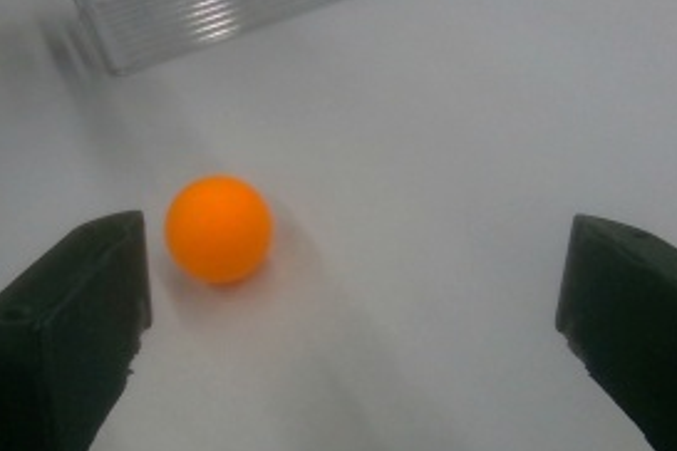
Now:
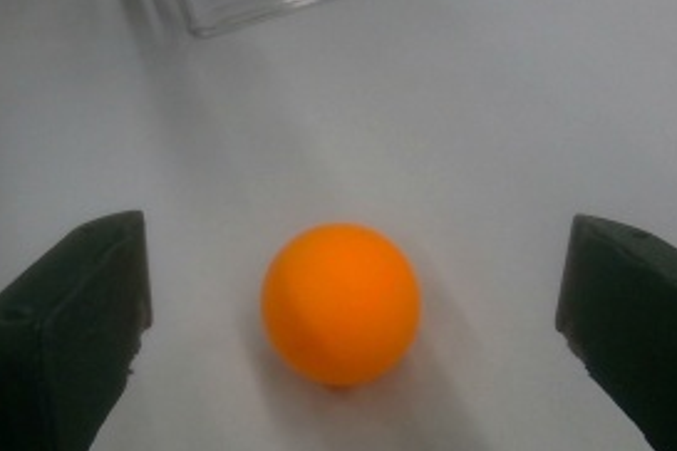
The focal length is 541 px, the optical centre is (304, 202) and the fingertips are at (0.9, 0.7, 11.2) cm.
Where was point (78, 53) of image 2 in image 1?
[17, 95]
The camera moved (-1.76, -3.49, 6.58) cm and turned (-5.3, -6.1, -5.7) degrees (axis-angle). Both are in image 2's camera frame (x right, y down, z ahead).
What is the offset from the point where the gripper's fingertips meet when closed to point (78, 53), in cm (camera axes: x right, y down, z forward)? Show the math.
Same point in image 1: (17, 95)
Lens distortion: small
Without the rotation = (17, 95) rotated by (5.3, 6.1, 5.7) degrees = (95, 24)
Disparity in y = 24 - 53 = -29 px
Pixels from centre = 24 - 202 = -178 px
Depth = (focal length × move down - pixels from centre × move ahead) / disparity = (541 × (-3.49) - (-178) × 6.58) / (-29) = (-1888.09 - (-1171.24)) / (-29) = -716.85 / (-29) = 24.7 cm
Right of the camera = (x - centre x) × depth / focal length = (78 - 304) × 24.7 / 541 = -10.3 cm
Down from the camera = (y - centre y) × depth / focal length = (53 - 202) × 24.7 / 541 = -6.8 cm
From the fingertips = (right, down, depth) - fingertips = (-10.3, -6.8, 24.7) - (0.9, 0.7, 11.2) = (-11.2, -7.5, 13.5) cm
Is that point where the fingertips would close? no
